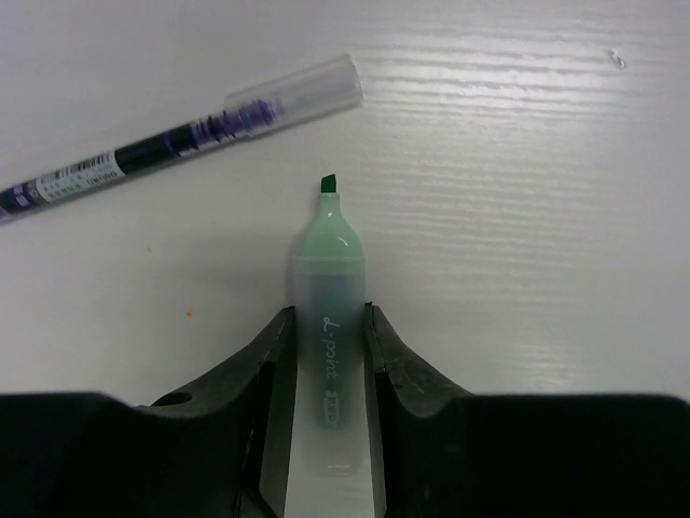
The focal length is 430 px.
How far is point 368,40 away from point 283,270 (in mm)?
82

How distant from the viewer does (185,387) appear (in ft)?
0.273

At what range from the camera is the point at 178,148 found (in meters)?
0.138

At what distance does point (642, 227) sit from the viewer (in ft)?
0.476

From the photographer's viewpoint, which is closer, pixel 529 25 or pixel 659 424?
pixel 659 424

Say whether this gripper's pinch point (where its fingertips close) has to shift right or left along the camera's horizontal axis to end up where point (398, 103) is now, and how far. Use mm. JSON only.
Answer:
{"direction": "right", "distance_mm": 22}

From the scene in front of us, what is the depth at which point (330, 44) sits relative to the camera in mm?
138

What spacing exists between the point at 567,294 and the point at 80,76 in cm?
18.4

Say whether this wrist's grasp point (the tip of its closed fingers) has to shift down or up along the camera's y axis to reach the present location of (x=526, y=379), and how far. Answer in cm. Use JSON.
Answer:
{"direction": "down", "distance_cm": 2.4}

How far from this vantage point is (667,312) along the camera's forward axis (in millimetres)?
150

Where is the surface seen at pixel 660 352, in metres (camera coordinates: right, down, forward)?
(0.113, 0.033, 0.152)

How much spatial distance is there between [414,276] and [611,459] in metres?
0.120

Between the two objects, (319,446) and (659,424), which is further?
(319,446)

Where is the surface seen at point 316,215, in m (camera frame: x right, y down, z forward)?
(-0.010, -0.016, 0.145)

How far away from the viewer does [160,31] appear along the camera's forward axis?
13.9 centimetres

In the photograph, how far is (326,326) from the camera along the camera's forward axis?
14.5cm

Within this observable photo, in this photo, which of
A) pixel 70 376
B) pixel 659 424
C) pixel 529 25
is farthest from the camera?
pixel 70 376

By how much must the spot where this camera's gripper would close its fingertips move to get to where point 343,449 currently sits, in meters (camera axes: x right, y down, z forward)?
(0.004, 0.049, 0.006)

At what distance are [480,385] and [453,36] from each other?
4.76 inches

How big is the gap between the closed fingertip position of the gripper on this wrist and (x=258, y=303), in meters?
0.027

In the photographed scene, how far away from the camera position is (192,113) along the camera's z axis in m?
0.143

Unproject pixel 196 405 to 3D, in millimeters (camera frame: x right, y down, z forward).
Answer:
(-24, 23, 69)

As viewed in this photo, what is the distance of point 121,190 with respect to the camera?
0.484ft

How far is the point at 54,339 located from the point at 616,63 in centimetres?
21.9

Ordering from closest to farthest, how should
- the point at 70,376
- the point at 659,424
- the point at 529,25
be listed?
the point at 659,424 < the point at 529,25 < the point at 70,376

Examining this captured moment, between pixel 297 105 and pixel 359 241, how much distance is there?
0.050 m
